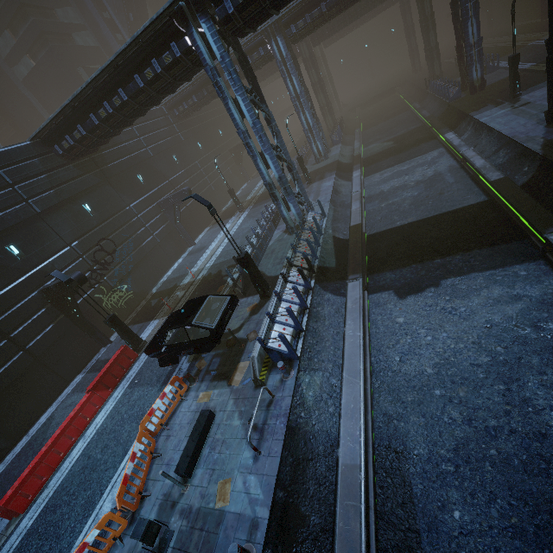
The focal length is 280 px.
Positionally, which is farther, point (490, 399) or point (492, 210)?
point (492, 210)

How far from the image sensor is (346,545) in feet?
18.0

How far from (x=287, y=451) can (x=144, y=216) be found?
2181 cm

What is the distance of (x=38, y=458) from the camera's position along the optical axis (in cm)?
1045

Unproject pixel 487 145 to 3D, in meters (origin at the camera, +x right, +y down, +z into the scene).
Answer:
(12.60, -7.80, 16.48)

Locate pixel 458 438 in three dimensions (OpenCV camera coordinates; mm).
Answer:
(4345, 3870, 6605)

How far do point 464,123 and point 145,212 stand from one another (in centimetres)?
2584

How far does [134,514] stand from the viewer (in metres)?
7.74

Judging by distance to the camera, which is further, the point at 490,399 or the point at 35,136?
the point at 35,136

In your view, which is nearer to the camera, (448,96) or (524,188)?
(524,188)

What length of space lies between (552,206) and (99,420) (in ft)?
66.6

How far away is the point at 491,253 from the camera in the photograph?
10.5 metres

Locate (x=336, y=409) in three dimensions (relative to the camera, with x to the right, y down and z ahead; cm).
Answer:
(183, 405, 845)

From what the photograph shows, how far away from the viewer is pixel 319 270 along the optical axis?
13.4 metres

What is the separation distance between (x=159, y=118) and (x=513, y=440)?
3360 cm

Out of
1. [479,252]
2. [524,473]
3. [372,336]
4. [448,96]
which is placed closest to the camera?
[524,473]

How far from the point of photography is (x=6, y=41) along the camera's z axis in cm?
3669

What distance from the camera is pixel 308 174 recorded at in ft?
80.2

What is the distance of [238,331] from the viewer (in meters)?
12.3

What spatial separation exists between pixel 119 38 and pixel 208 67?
44.9 metres

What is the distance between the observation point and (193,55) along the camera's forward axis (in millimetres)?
13273

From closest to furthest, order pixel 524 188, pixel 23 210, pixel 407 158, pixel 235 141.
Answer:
pixel 524 188
pixel 23 210
pixel 407 158
pixel 235 141

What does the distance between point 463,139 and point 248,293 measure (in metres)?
18.6
